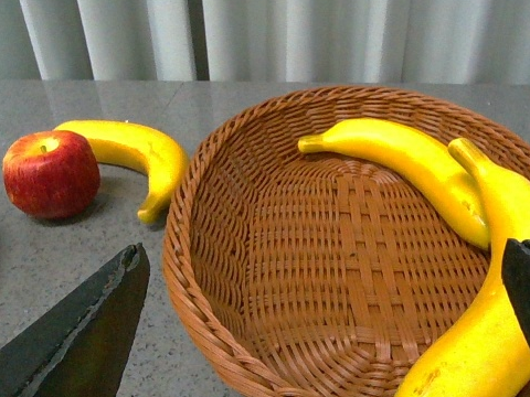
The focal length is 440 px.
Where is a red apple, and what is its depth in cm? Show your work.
Position in the image: (51, 170)
Opposite edges: (44, 131), (58, 217)
Apparent size = √((58 − 44)² + (217 − 131)²) = 87 px
Actual size ≈ 7.1 cm
Depth = focal length × actual size ÷ apparent size = 440 × 7.1 ÷ 87 = 35.9 cm
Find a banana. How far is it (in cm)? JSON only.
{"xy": [139, 148], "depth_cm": 39.5}
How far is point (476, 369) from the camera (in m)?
0.18
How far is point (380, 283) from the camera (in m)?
0.28
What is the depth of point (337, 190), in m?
0.38
